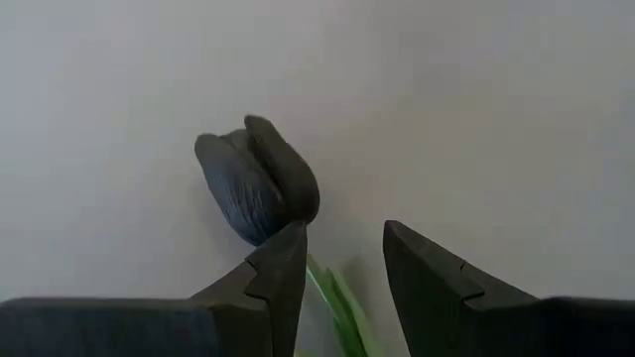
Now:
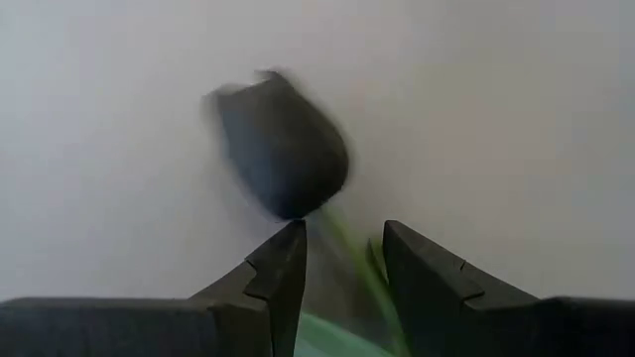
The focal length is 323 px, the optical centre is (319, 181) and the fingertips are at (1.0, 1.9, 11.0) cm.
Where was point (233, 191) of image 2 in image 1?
[214, 215]
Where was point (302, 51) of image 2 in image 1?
[274, 99]
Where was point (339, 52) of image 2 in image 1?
[307, 99]
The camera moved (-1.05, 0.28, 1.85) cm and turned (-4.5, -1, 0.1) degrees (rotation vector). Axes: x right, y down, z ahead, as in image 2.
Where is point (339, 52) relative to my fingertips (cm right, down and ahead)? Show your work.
In image 1: (307, 99)
Lens distortion: small
Corrected for the turn = (307, 99) rotated by (4.5, 1, -0.1) degrees = (312, 71)
Parallax in x = 312 - 339 = -27 px
Pixels from centre = 312 - 319 = -7 px
Depth = (focal length * move right - pixels from centre * move ahead) / parallax = (323 * (-1.05) - (-7) * 1.85) / (-27) = (-339.15 - (-12.95)) / (-27) = -326.2 / (-27) = 12.1 cm
Right of the camera = (x - centre x) * depth / focal length = (339 - 319) * 12.1 / 323 = 0.7 cm
Down from the camera = (y - centre y) * depth / focal length = (52 - 181) * 12.1 / 323 = -4.8 cm
From the fingertips = (right, down, depth) - fingertips = (0.7, -4.8, 12.1) - (1.0, 1.9, 11.0) = (-0.3, -6.7, 1.1) cm
If I closed now, would that point be between the fingertips? no
